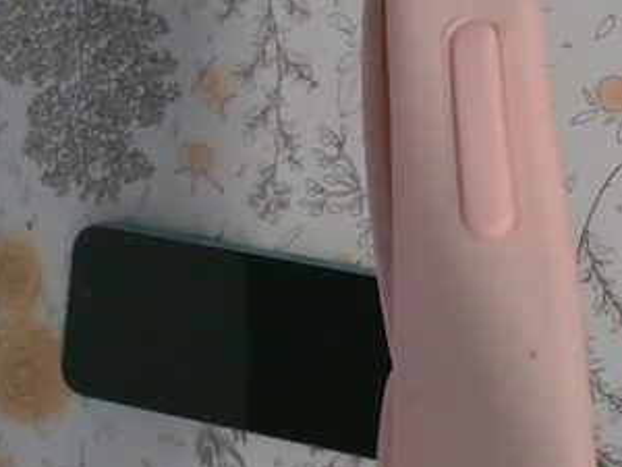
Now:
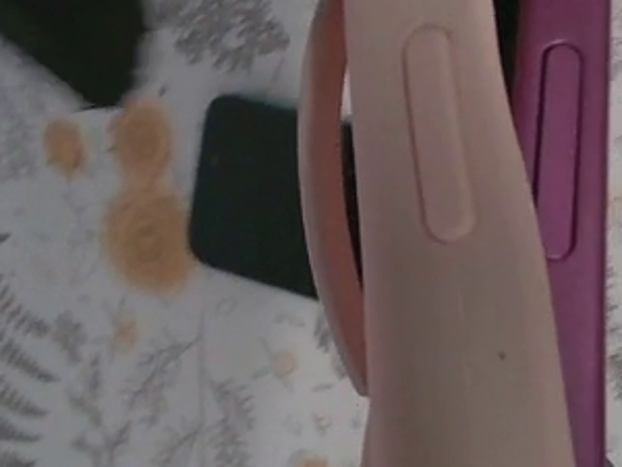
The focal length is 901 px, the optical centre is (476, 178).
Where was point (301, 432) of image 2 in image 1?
out of view
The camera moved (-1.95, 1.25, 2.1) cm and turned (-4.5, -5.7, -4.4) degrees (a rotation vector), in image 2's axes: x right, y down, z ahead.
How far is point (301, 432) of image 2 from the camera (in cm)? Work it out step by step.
Same point in image 1: out of view, so can't triangulate
Estimated depth ~ 36.2 cm
